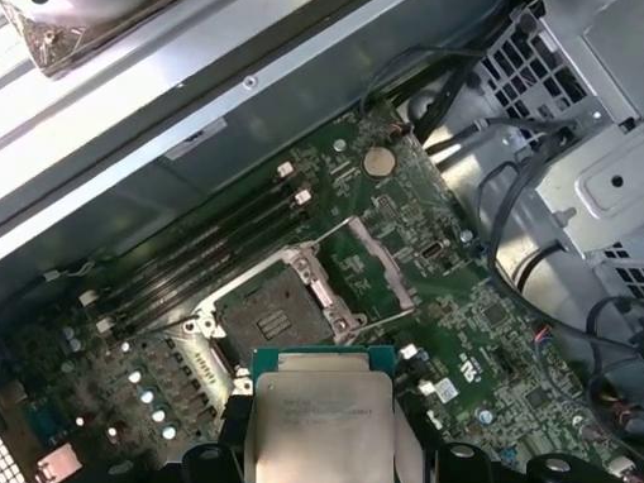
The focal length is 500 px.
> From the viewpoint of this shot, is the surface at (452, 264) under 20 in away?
yes
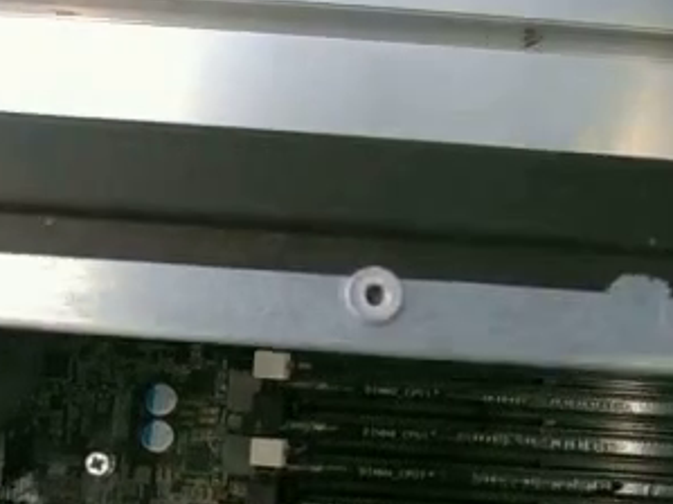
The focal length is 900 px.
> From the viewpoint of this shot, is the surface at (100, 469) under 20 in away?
yes
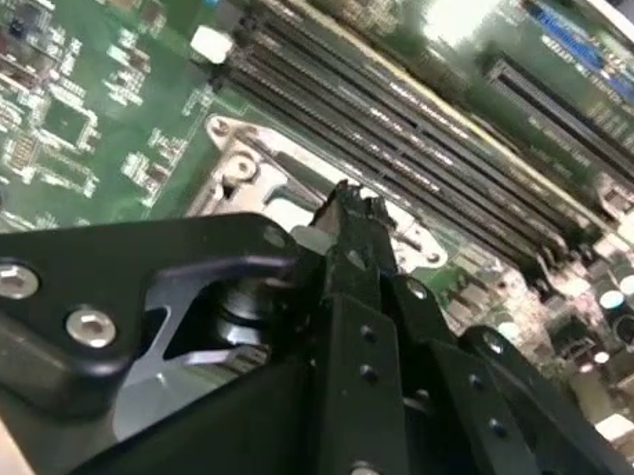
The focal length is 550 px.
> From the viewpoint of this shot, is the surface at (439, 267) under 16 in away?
yes
